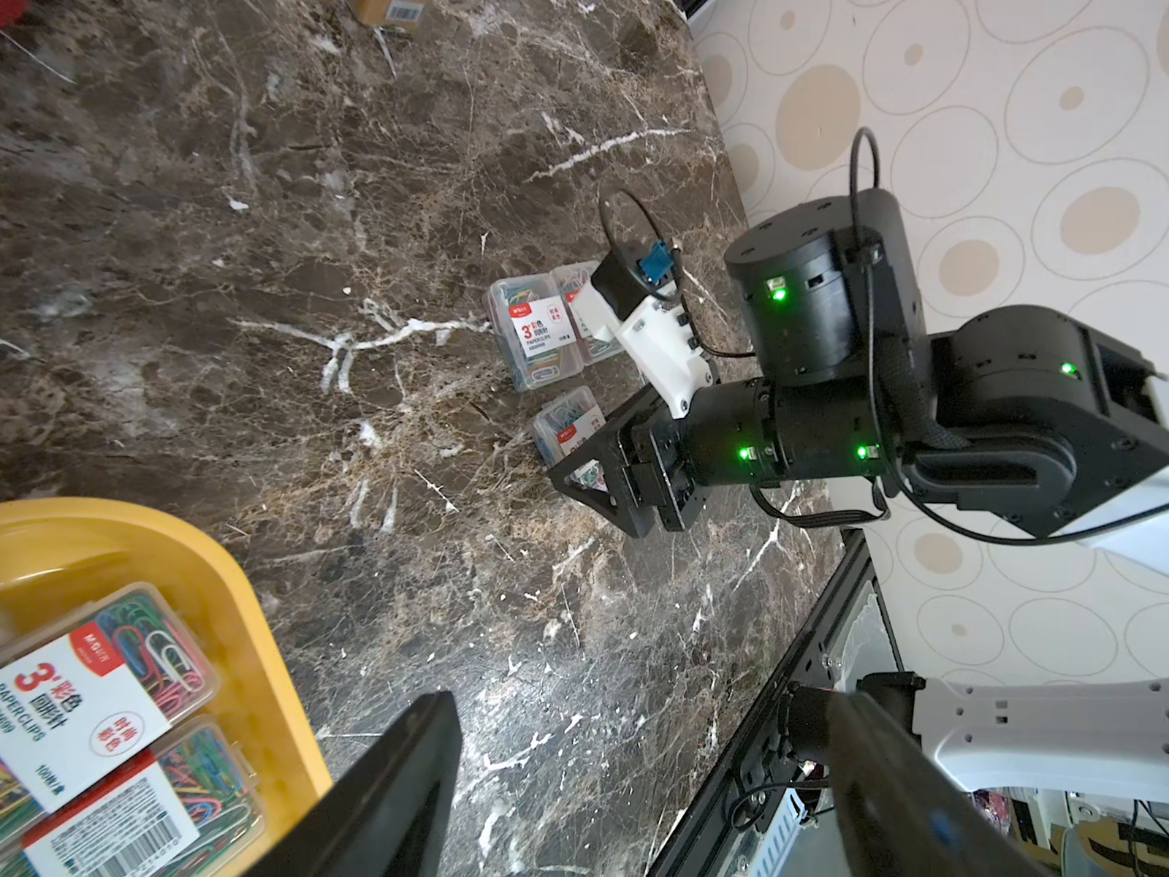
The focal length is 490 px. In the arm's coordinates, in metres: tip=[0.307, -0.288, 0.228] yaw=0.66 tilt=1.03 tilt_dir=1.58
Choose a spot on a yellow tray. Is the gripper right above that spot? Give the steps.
Yellow tray: pixel (118, 552)
Where the gripper would land: (330, 641)
Offset right in the image ~ -0.081 m
Offset up in the image ~ 0.036 m
Image right, in the arm's axes = (cos(yaw), sin(yaw)) = (cos(0.66), sin(0.66)) = (0.790, 0.613)
Image up, in the arm's axes = (-sin(yaw), cos(yaw)) = (-0.613, 0.790)
Move = offset right * image right + offset up * image up = -0.081 * (0.790, 0.613) + 0.036 * (-0.613, 0.790) = (-0.086, -0.021) m
New position = tip + move = (0.307, -0.288) + (-0.086, -0.021) = (0.221, -0.309) m
Distance to move = sqrt((-0.086)**2 + (-0.021)**2) = 0.089 m
Lined up (within 0.02 m)? 0.089 >= 0.02, so no
